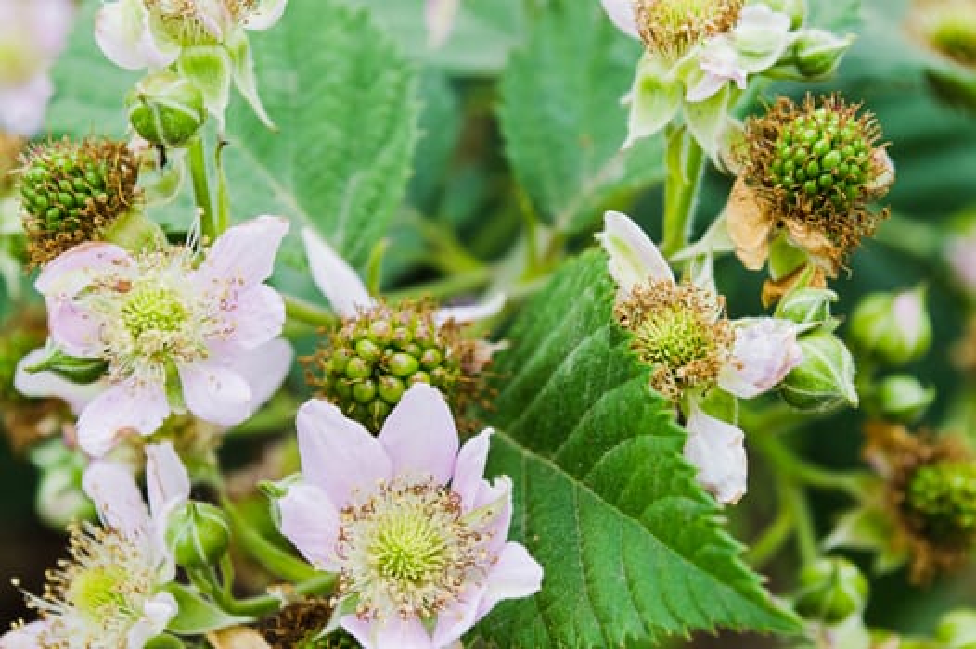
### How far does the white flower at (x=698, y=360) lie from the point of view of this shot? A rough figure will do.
20 centimetres

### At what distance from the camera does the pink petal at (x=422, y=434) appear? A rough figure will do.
20 centimetres

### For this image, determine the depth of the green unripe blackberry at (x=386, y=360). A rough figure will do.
21 centimetres

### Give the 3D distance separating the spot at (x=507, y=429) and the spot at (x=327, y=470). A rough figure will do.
2 centimetres

